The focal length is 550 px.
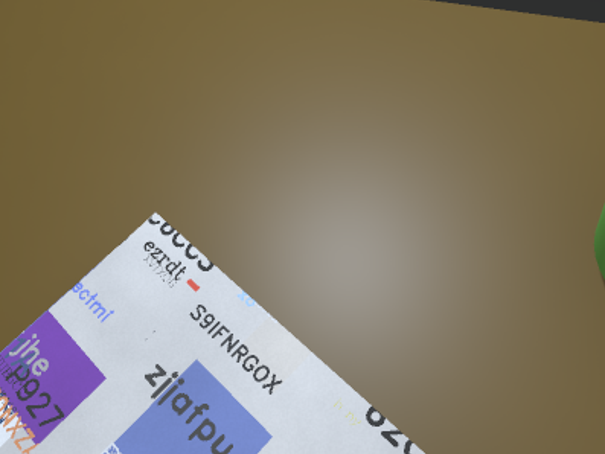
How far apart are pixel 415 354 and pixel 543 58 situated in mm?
156

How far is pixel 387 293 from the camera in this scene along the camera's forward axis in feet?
0.719

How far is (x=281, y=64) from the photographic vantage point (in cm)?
28.4

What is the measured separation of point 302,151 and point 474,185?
3.03 inches

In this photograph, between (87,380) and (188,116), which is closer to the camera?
(87,380)

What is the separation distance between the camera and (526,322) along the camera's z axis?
0.682ft

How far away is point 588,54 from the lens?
0.870 feet

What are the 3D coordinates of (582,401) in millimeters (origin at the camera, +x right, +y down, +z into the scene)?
(96, 60, 193)

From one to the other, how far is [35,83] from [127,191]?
9.8cm

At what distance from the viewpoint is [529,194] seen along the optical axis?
234mm

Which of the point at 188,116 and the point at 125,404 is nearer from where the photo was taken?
the point at 125,404

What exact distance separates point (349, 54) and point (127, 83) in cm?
11.7

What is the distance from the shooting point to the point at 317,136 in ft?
0.853

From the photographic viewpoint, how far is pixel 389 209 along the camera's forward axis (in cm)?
23.7

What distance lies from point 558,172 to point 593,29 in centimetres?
8.5

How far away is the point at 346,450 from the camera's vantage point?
162mm

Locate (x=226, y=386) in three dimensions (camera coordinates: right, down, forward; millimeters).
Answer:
(-24, 51, 175)

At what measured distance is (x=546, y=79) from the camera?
10.27 inches

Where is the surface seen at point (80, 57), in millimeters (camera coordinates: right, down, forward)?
(-123, -94, 305)

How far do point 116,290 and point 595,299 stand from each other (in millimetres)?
176
